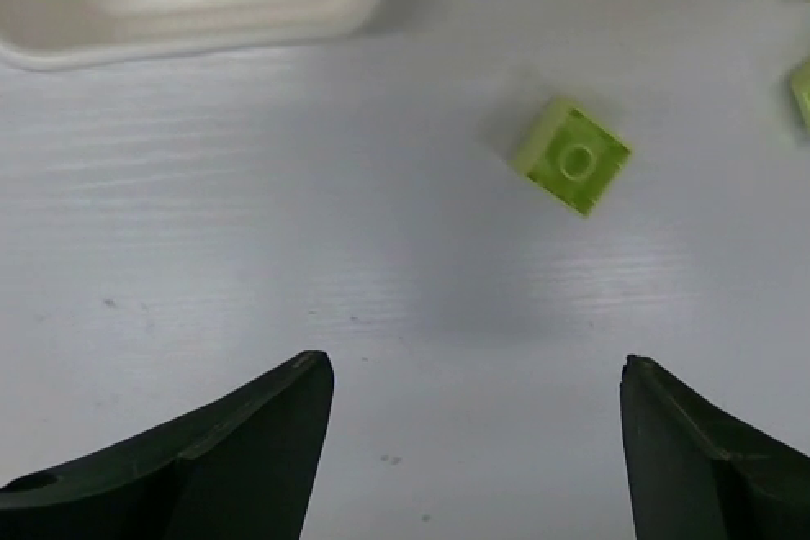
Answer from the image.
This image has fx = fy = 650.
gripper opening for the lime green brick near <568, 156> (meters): 0.034
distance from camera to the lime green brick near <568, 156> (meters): 0.234
